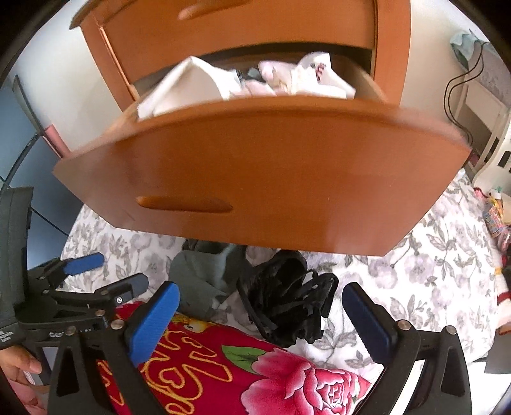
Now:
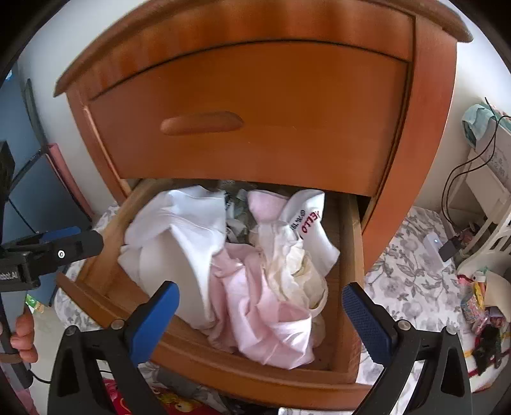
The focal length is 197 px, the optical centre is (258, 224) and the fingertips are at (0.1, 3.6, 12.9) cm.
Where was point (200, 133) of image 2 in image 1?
[214, 12]
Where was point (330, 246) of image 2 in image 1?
[345, 85]
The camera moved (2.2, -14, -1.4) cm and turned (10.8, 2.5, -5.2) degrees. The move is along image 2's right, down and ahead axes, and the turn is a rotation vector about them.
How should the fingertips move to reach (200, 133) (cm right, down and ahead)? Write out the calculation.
Match in image 1: (214, 12)
Lens distortion: too large to triangulate
Depth ≈ 18.1 cm
Right of the camera ≈ -6.0 cm
Down from the camera ≈ -9.4 cm
Offset = (right, down, depth) - fingertips = (-6.0, -9.4, 18.1) - (0.1, 3.6, 12.9) = (-6.1, -13.0, 5.2) cm
Between the fingers? no
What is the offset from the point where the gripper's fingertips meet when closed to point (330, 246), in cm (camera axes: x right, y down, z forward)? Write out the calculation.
Match in image 1: (345, 85)
Lens distortion: too large to triangulate
Depth ≈ 21.2 cm
Right of the camera ≈ 8.2 cm
Down from the camera ≈ 2.5 cm
Offset = (right, down, depth) - fingertips = (8.2, 2.5, 21.2) - (0.1, 3.6, 12.9) = (8.1, -1.1, 8.3) cm
Between the fingers? no
